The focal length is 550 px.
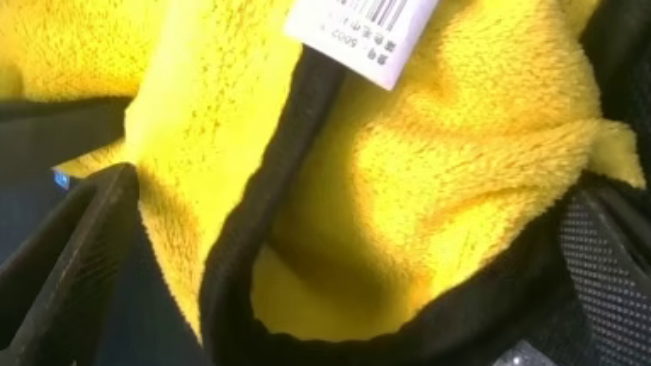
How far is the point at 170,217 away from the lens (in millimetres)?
122

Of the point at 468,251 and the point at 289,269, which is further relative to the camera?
the point at 289,269

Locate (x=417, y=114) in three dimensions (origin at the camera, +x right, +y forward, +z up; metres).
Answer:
(0.017, 0.107, 0.013)

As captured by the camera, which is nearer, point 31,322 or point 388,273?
point 31,322

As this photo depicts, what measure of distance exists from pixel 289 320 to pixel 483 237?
1.97 inches

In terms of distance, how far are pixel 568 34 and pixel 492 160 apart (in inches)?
1.03

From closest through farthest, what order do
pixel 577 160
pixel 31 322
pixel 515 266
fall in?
pixel 31 322
pixel 577 160
pixel 515 266

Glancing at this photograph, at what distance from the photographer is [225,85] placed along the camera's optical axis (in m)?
0.109

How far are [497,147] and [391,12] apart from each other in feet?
0.100

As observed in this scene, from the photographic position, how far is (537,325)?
13.4cm

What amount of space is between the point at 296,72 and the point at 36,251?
0.055 metres

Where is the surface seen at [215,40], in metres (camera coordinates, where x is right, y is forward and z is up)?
(-0.022, 0.108, 0.028)

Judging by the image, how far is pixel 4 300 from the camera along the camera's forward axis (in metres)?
0.083

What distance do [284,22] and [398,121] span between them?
28mm

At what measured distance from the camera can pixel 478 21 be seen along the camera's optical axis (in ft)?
0.332

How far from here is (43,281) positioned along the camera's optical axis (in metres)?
0.089

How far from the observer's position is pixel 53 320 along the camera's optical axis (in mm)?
79

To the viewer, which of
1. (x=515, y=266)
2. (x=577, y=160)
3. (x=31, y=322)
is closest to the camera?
(x=31, y=322)

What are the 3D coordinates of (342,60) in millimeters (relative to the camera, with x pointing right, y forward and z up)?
(3, 99, 21)

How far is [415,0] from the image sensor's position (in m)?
0.097

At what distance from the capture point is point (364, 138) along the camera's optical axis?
109 mm

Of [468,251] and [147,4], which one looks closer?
[468,251]

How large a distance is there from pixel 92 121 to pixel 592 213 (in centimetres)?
12.0
